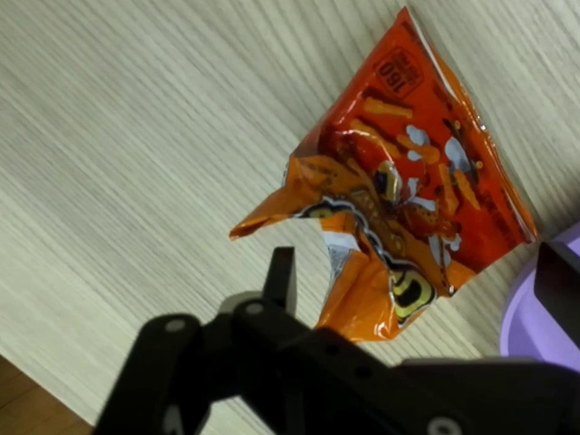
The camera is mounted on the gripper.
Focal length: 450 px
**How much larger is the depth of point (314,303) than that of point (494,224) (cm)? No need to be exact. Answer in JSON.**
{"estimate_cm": 7}

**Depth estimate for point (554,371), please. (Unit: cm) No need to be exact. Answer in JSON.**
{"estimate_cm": 9}

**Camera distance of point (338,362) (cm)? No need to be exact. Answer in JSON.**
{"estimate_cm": 8}

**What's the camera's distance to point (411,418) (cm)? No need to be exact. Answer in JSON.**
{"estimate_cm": 7}

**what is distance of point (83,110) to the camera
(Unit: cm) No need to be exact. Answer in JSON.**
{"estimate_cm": 23}

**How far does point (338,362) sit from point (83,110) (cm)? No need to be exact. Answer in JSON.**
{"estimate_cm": 20}

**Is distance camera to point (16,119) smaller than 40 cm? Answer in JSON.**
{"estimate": true}

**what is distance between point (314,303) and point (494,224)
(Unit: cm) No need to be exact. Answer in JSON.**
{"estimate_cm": 11}

